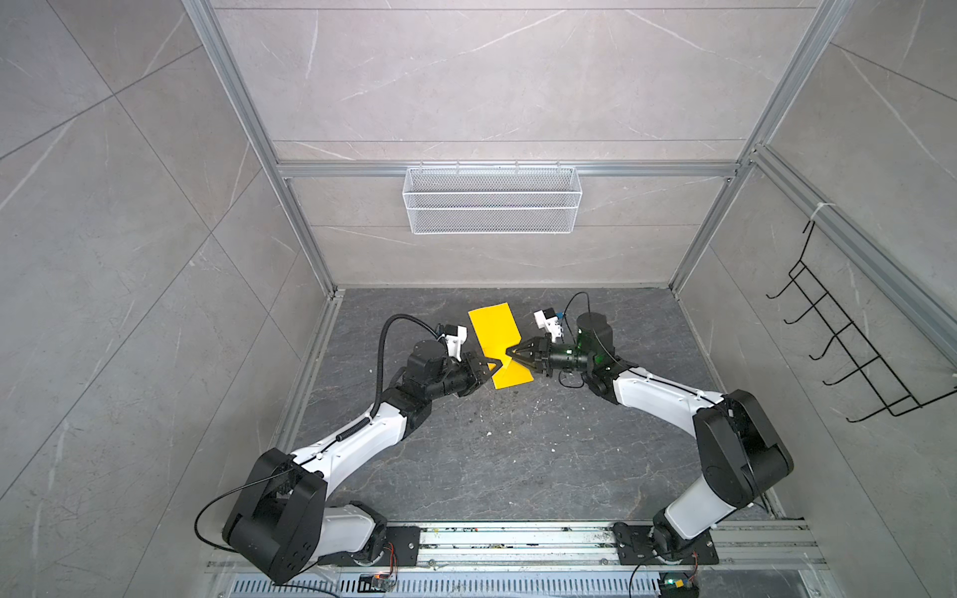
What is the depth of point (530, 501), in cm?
80.9
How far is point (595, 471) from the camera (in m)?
0.852
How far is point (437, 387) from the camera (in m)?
0.688
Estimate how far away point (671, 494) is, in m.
0.819
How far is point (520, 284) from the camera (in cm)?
126.7
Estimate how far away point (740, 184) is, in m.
0.964
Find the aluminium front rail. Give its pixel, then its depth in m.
(752, 546), 0.763 m
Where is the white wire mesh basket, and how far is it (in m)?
(539, 205), 0.904 m
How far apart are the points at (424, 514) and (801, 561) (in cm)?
77.7
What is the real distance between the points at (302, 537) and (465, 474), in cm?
46.4
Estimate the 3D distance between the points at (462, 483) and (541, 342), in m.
0.378
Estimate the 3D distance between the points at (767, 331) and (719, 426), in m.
0.595
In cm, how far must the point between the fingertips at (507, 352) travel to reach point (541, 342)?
9.8
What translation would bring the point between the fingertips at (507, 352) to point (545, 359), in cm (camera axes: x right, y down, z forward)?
7.3, 0.6, -8.3
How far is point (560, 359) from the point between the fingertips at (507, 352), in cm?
12.5
